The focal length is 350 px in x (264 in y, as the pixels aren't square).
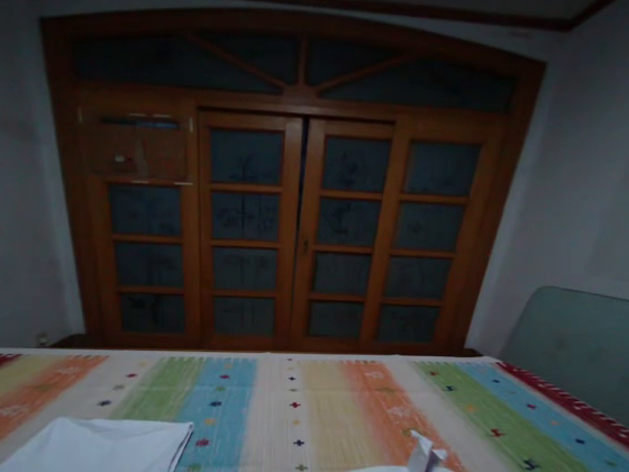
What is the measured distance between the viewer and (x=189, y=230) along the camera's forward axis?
225.2 cm

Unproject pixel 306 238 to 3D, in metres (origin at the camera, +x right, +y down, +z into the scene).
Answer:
(-0.051, 0.028, 2.214)

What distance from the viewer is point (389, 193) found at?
2.215m

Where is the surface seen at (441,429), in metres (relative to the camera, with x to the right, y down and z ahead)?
(0.227, 0.443, 0.530)

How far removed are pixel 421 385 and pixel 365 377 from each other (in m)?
0.127

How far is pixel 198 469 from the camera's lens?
38.7cm

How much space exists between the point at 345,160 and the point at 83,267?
186.8cm

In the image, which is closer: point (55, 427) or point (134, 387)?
point (55, 427)

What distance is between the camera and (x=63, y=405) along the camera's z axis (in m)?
0.529

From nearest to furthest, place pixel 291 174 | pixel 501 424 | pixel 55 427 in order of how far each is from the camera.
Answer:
pixel 55 427 < pixel 501 424 < pixel 291 174

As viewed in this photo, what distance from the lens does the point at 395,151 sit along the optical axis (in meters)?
2.175

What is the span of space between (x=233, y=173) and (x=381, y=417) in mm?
1891

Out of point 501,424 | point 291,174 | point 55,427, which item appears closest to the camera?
point 55,427

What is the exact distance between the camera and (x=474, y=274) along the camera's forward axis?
2.401m

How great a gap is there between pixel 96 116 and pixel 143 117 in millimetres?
237

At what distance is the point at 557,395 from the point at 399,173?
1737 millimetres

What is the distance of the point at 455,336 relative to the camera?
242.5 cm

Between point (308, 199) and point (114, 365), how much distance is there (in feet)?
5.638

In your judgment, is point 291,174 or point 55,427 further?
point 291,174

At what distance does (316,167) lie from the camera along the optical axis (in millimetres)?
2188

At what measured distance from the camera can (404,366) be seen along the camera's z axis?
80.7 centimetres

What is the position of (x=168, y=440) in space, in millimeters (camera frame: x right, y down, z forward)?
(-214, 390, 428)
